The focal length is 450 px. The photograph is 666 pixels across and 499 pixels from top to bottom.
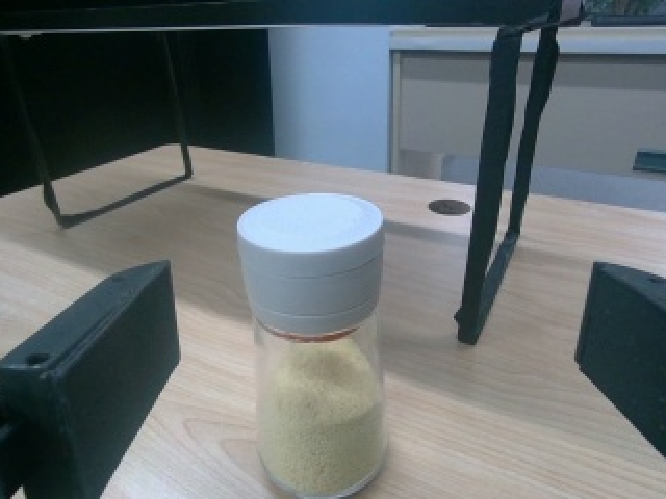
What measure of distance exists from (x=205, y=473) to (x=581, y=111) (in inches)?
65.21

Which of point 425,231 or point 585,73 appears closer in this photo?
point 425,231

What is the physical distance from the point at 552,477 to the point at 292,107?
73.26 inches

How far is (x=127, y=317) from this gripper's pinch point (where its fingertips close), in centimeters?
5.8

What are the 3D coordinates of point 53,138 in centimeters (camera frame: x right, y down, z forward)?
(-73.0, -29.1, 117.9)

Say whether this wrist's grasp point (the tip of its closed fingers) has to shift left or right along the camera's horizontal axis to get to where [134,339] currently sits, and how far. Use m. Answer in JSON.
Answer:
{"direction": "left", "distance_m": 0.043}

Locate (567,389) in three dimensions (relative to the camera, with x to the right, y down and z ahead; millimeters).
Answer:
(174, 104, 333)

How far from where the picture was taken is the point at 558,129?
1.573 meters

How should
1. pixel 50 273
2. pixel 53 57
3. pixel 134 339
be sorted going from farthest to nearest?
pixel 53 57 > pixel 50 273 > pixel 134 339

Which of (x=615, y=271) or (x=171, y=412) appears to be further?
(x=171, y=412)

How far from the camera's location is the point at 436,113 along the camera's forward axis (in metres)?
1.753

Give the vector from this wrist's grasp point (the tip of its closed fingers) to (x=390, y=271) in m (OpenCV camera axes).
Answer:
(0.054, 0.018, 0.388)

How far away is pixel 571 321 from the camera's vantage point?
40.9 centimetres

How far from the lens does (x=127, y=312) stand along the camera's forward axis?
7.4 centimetres

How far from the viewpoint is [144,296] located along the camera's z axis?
0.262 feet

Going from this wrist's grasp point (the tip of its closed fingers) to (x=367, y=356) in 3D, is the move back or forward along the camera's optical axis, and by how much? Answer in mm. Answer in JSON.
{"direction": "forward", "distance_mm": 113}

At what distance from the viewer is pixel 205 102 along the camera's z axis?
1.624 m

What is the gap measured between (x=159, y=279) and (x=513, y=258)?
0.492m

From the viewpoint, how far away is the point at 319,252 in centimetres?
18.5

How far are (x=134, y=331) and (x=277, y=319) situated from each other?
0.129 metres

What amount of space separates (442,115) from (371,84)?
0.979 feet

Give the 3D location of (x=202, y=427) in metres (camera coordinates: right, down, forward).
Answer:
(-0.089, 0.122, 0.309)

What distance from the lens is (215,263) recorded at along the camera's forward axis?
52.6 cm

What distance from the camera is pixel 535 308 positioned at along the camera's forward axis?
0.429 metres

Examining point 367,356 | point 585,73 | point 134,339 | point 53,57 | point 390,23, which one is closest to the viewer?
point 134,339

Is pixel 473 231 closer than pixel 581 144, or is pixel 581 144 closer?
pixel 473 231

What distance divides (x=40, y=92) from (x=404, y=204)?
3.314 feet
